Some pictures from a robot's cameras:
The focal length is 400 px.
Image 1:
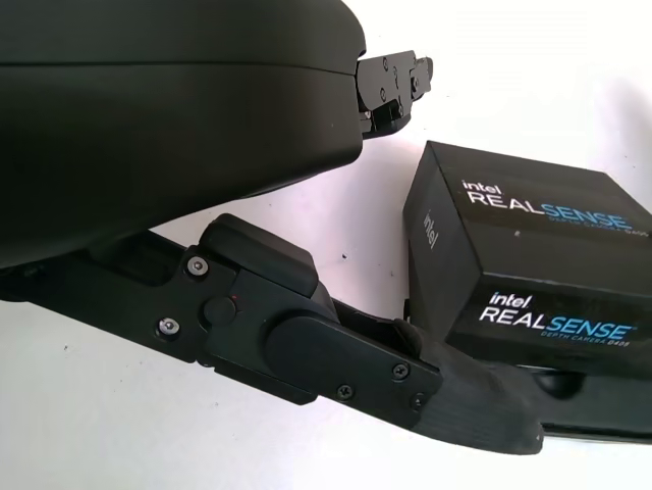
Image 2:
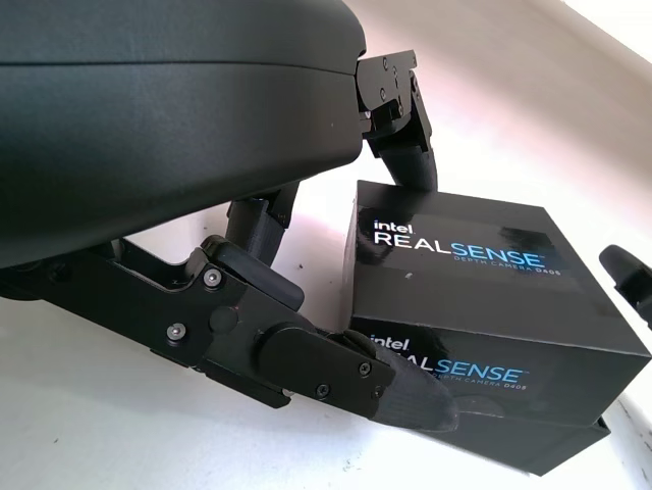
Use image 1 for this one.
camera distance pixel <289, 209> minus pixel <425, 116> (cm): -3.3
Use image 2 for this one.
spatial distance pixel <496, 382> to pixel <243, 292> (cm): 9.3
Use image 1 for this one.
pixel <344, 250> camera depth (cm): 20.2
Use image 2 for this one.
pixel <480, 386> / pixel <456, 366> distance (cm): 1.4
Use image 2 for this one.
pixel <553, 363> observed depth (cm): 12.3
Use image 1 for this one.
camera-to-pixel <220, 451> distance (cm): 16.2
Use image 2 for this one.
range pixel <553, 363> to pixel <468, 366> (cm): 2.6
